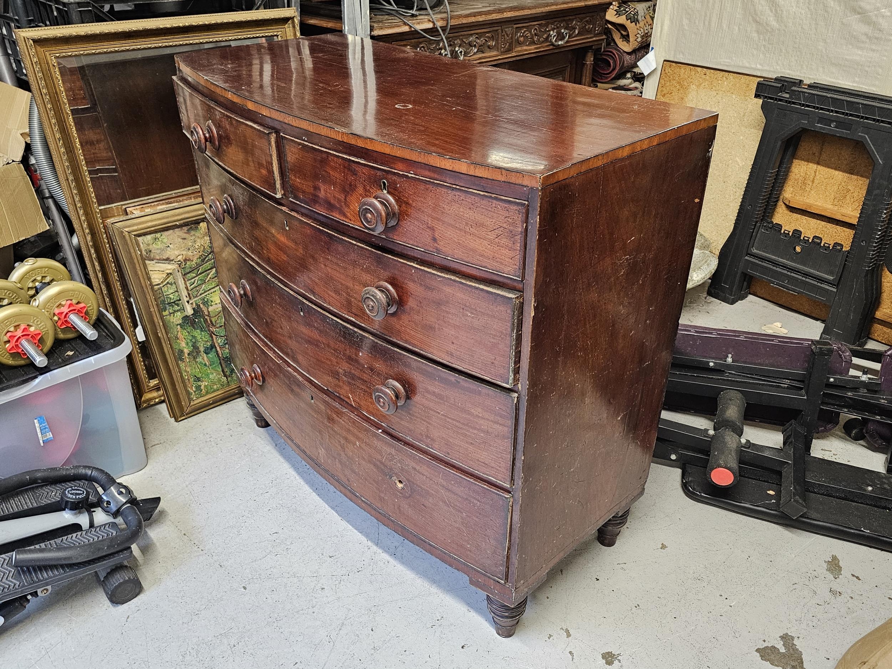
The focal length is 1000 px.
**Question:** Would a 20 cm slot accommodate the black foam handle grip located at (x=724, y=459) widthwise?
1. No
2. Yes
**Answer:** 2

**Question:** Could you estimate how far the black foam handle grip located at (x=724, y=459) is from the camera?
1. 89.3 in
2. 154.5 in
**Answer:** 1

